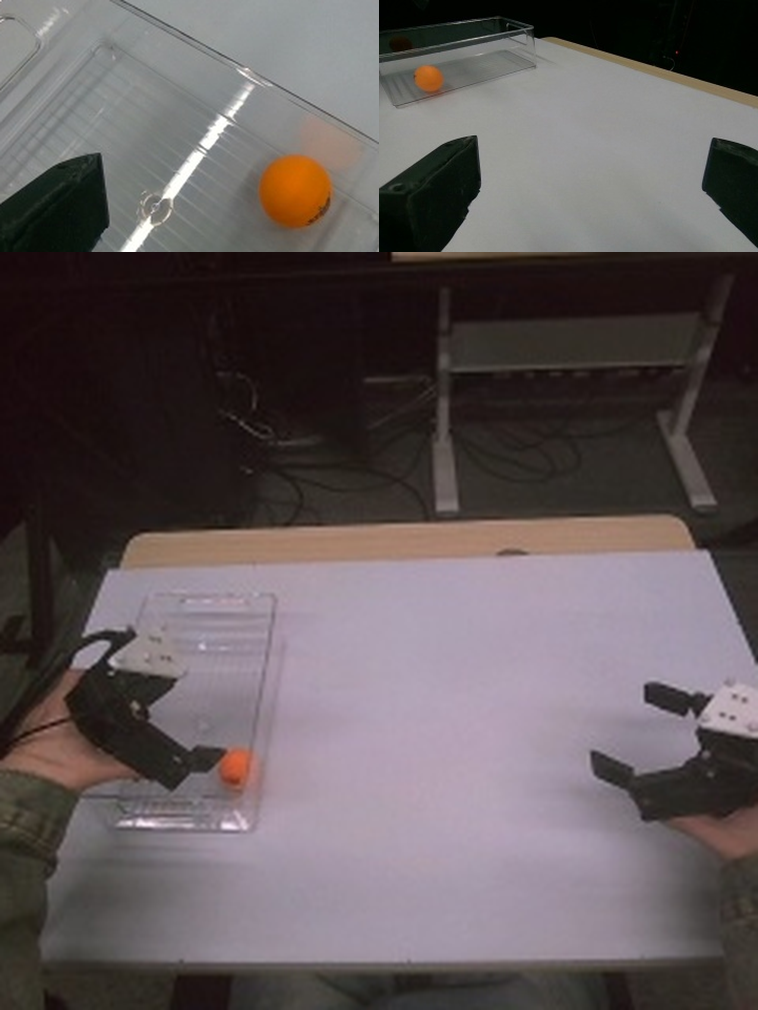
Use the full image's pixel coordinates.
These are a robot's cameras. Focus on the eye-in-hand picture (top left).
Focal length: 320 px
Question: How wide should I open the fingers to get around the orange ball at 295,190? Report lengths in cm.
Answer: About 3.7 centimetres

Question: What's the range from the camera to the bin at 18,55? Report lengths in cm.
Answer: About 27.3 centimetres

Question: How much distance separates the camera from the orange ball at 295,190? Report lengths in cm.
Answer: About 16.6 centimetres

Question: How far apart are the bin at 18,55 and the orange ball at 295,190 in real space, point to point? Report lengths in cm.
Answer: About 26.1 centimetres

